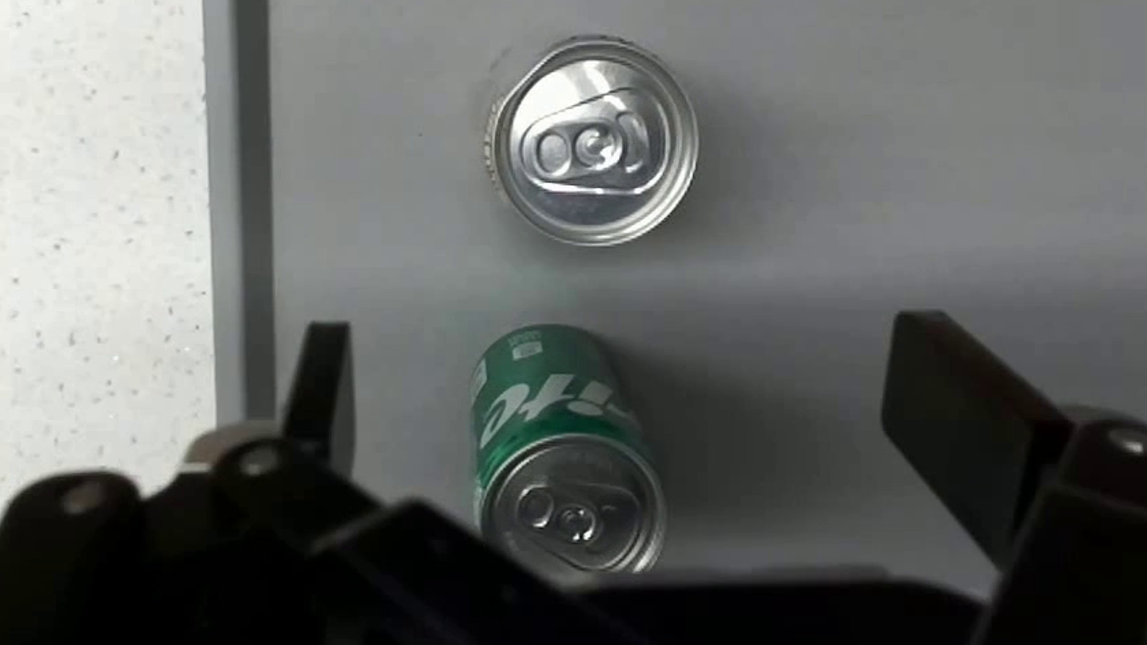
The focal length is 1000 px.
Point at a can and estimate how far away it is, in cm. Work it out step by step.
Position in the image: (566, 479)
Endpoints: (475, 463), (644, 441)
Apparent size = √((644 - 475)² + (463 - 441)²) = 170 px
Real size ≈ 4.9 cm
Depth = focal length · real size / apparent size = 1000 · 4.9 / 170 = 28.8 cm
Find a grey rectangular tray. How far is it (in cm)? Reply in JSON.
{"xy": [966, 15], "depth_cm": 35.2}
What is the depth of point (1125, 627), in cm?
7.7
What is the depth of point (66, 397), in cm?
39.3
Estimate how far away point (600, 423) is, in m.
0.286
